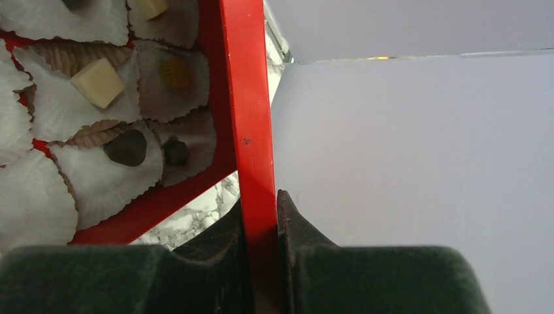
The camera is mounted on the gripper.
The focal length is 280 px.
Is it the point at 420,233 or the point at 354,44 that's farther from the camera?
the point at 354,44

Estimate the real-world distance between the point at 420,233 and the point at 220,60.
12.1 inches

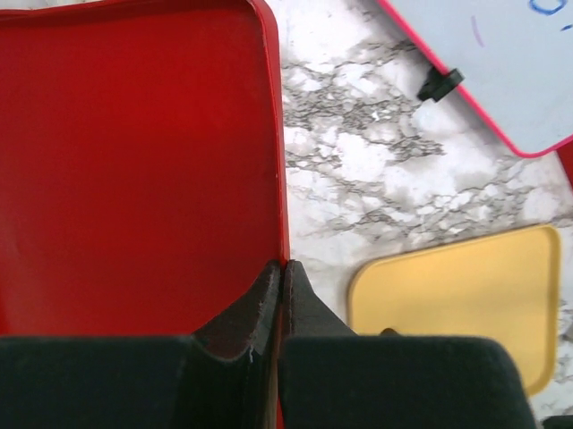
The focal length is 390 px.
Is it the point at 237,330 or the point at 410,150 that's farther from the camera?
the point at 410,150

Estimate the real-world distance between the point at 237,330 and the point at 410,150.
12.9 inches

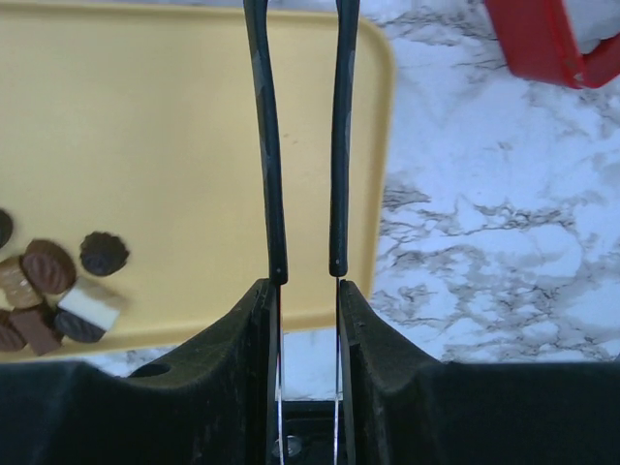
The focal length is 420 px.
Is it the point at 462,250 or the point at 170,90 that's farther from the camera?
the point at 462,250

Estimate the real-world distance between the point at 136,332 and the point at 89,268.
2.7 inches

